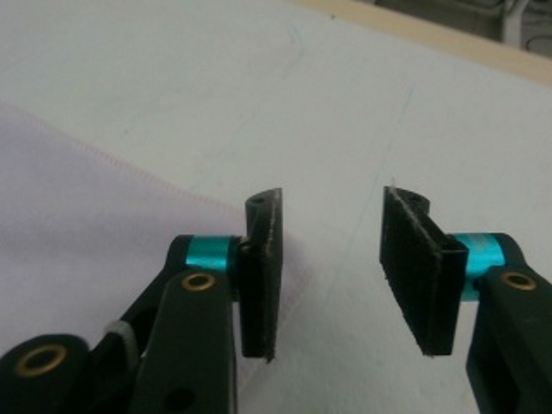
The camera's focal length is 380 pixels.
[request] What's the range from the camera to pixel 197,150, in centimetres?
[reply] About 18.1 cm from the camera.
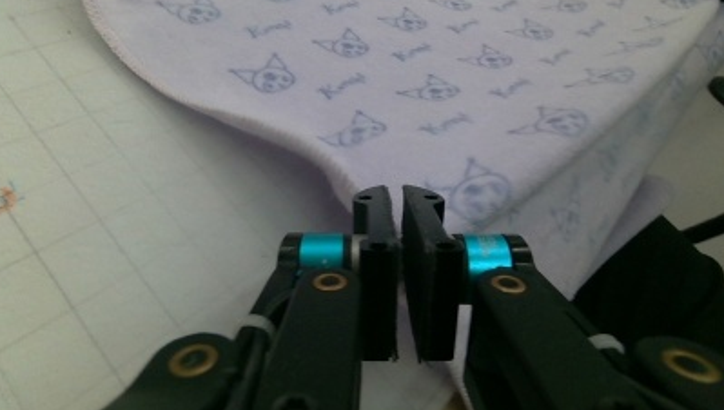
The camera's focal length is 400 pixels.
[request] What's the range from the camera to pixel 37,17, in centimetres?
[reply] About 17.9 cm from the camera.
